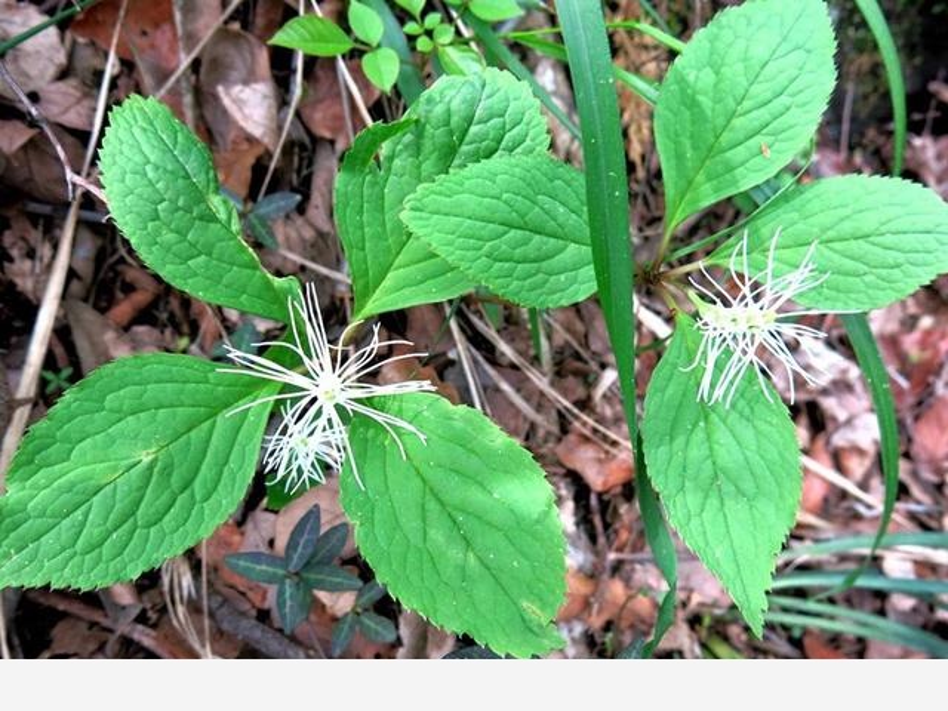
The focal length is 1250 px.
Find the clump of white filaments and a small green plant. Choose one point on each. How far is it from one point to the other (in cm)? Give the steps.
Clump of white filaments: pixel (322, 396), depth ≈ 32.3 cm
Small green plant: pixel (299, 568), depth ≈ 37.9 cm
Difference in the image plane ≈ 5.6 cm
Depth difference = 37.9 − 32.3 = 5.6 cm
Distance = √(difference in the image plane² + depth difference²) = √(5.6² + 5.6²) = 7.9 cm
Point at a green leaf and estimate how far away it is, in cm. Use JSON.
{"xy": [722, 473], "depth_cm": 32.2}
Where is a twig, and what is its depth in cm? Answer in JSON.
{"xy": [110, 624], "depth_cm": 39.3}
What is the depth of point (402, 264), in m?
0.337
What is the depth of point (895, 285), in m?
0.325
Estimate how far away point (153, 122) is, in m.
0.326
